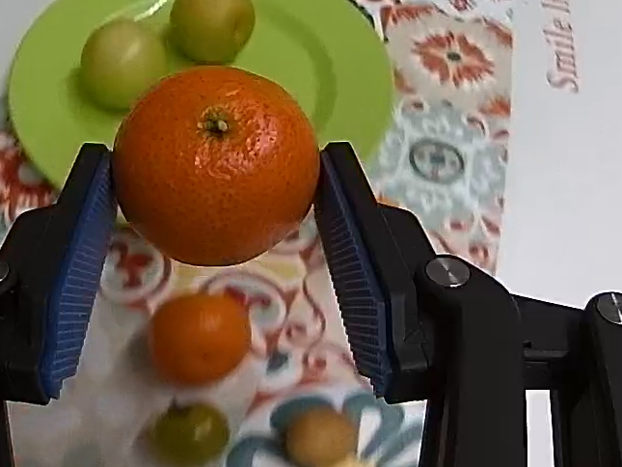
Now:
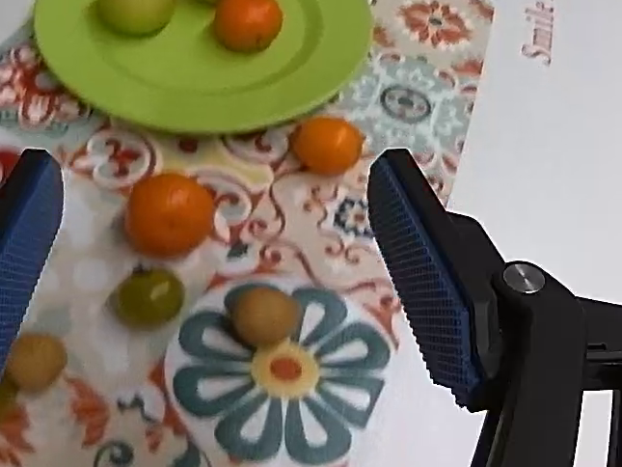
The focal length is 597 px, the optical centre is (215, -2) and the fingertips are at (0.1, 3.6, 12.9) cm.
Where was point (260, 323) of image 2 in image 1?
[315, 443]
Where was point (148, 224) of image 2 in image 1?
[179, 355]
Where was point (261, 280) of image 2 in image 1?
[308, 392]
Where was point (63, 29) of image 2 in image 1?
[42, 106]
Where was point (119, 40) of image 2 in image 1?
[109, 117]
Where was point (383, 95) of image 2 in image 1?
[411, 153]
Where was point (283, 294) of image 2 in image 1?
[334, 406]
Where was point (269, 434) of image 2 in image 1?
out of view
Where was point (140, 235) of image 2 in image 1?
[169, 366]
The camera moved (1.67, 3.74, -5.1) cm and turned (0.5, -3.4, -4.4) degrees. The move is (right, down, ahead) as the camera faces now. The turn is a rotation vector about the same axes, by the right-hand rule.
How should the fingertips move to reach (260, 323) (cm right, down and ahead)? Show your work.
Match in image 1: (315, 443)
Lens distortion: too large to triangulate
Depth ≈ 21.7 cm
Right of the camera ≈ 1.8 cm
Down from the camera ≈ 13.2 cm
From the fingertips = (right, down, depth) - fingertips = (1.8, 13.2, 21.7) - (0.1, 3.6, 12.9) = (1.7, 9.6, 8.8) cm
Between the fingers? no
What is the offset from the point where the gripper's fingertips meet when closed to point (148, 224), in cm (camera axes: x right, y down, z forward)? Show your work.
Match in image 1: (179, 355)
Lens distortion: too large to triangulate
Depth ≈ 24.6 cm
Right of the camera ≈ -2.9 cm
Down from the camera ≈ 9.8 cm
From the fingertips = (right, down, depth) - fingertips = (-2.9, 9.8, 24.6) - (0.1, 3.6, 12.9) = (-3.0, 6.2, 11.7) cm
Between the fingers? no
